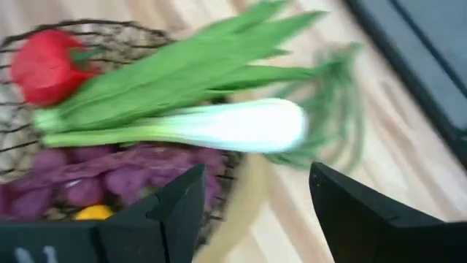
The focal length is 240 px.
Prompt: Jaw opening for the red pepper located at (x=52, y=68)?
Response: around 76 mm

